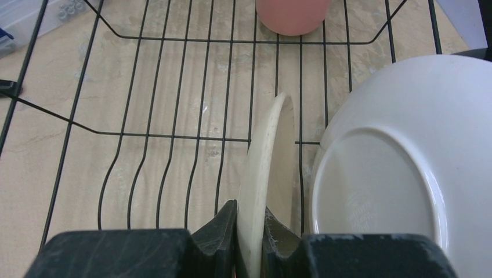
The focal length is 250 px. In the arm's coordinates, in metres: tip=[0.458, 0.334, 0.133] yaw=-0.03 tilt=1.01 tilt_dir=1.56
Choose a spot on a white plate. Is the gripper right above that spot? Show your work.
White plate: at (402, 174)
Going straight down, the gripper lands at: (246, 204)
Error right in the image ≈ 0.079 m
Error up in the image ≈ 0.013 m
Image right, in the arm's axes = (cos(yaw), sin(yaw)) = (cos(-0.03), sin(-0.03)) = (1.000, -0.030)
Image up, in the arm's axes = (-sin(yaw), cos(yaw)) = (0.030, 1.000)
Move = error right * image right + error up * image up = 0.079 * (1.000, -0.030) + 0.013 * (0.030, 1.000) = (0.079, 0.011) m
Goal = tip + move = (0.458, 0.334) + (0.079, 0.011) = (0.537, 0.345) m
Length of the move = sqrt(0.079^2 + 0.011^2) = 0.080 m
Lined up (within 0.02 m)? 0.080 >= 0.02, so no
